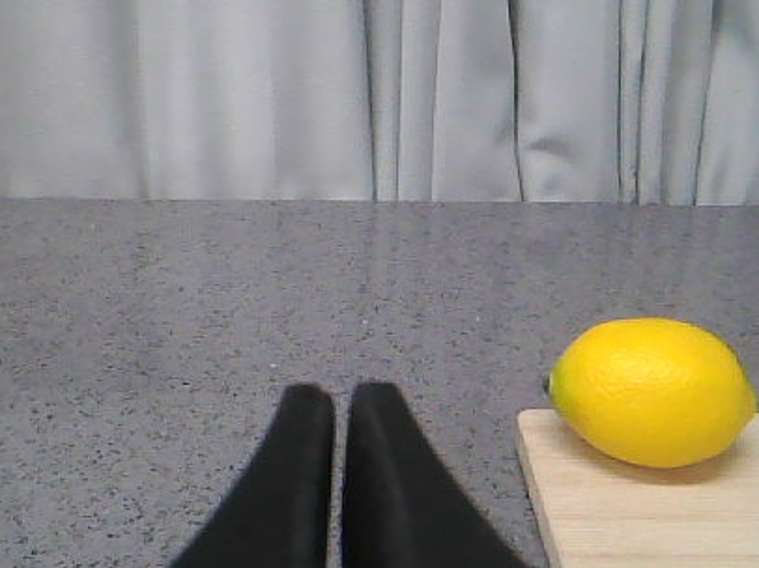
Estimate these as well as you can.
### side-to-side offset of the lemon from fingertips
13.7 centimetres right.

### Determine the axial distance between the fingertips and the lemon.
Approx. 24.1 centimetres.

